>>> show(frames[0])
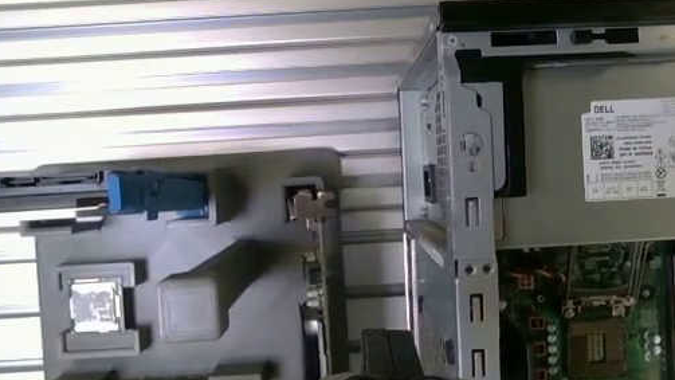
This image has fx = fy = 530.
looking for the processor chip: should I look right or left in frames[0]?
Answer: left
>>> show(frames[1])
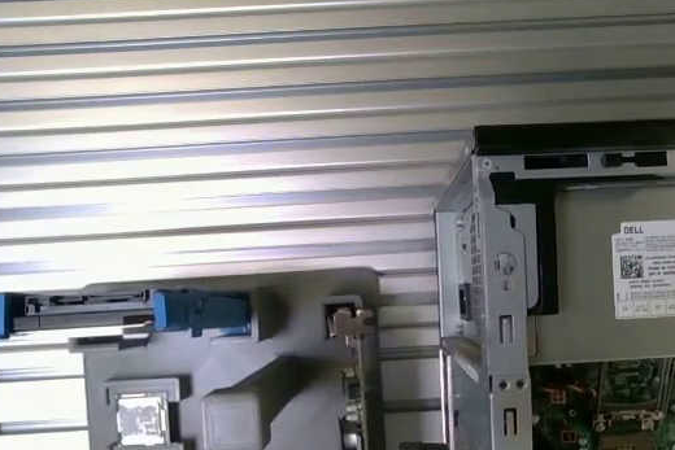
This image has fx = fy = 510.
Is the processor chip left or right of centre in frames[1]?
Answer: left
